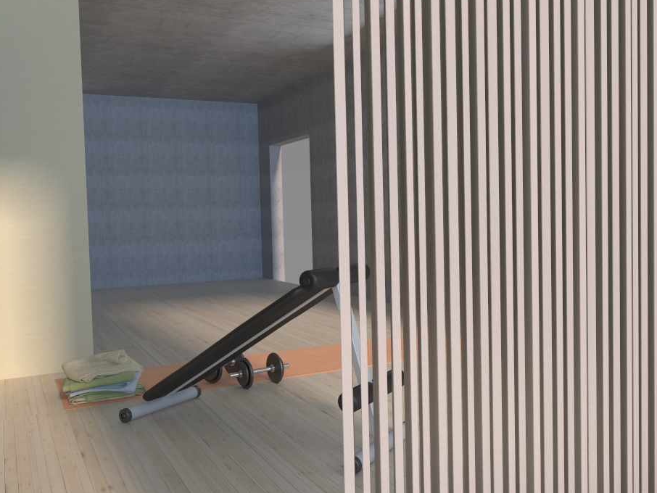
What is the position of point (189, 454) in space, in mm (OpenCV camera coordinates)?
(-564, 847, 2607)

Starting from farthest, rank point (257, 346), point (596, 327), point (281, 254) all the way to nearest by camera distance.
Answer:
1. point (281, 254)
2. point (257, 346)
3. point (596, 327)

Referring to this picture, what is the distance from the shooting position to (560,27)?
1.20m

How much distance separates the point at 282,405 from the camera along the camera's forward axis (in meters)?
3.26

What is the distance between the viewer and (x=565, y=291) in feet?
3.95

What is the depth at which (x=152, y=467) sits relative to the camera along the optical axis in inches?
97.9

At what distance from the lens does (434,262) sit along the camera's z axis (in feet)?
3.51

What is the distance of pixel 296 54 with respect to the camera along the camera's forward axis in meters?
7.18

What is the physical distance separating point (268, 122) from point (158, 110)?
1.64 metres

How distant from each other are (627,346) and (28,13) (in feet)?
13.0

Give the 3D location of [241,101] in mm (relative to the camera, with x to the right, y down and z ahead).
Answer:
(-1360, -2251, 9988)

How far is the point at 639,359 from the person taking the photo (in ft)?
4.31

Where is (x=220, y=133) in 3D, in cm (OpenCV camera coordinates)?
(-167, -175, 994)

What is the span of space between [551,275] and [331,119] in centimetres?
694

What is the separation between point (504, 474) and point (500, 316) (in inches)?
11.4

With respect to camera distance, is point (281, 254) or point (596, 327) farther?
point (281, 254)

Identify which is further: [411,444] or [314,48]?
[314,48]

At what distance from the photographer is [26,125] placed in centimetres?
396

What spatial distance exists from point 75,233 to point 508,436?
3.57 m

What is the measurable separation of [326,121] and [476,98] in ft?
23.3

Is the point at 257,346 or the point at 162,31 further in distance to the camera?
the point at 162,31

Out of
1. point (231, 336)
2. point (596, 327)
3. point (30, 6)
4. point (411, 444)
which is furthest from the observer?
point (30, 6)

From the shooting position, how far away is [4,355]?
13.0 feet
